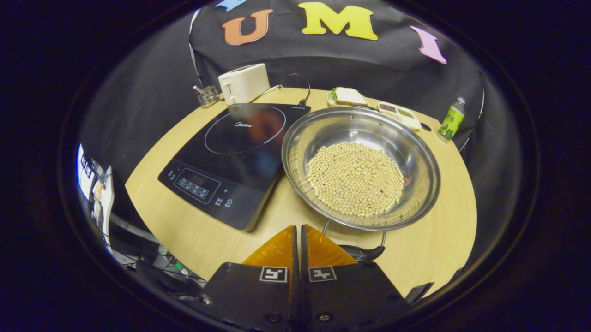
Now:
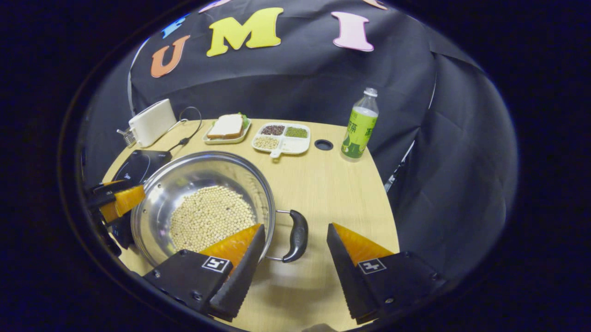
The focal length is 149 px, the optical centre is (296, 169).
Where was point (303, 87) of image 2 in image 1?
[398, 78]
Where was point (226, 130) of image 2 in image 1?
[352, 99]
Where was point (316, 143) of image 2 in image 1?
[421, 125]
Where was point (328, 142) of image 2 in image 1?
[426, 125]
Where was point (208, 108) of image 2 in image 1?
[305, 80]
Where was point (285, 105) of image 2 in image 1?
[382, 90]
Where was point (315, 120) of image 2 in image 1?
[407, 107]
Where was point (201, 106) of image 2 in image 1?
[297, 77]
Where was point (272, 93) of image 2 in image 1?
[372, 78]
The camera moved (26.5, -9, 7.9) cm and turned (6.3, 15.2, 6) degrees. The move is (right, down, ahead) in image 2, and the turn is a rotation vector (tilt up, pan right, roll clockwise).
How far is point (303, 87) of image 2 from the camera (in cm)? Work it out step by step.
In image 1: (398, 78)
Lens distortion: too large to triangulate
Depth by eye ≈ 53.7 cm
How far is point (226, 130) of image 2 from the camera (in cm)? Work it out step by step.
In image 1: (352, 99)
Lens distortion: too large to triangulate
Depth by eye ≈ 40.8 cm
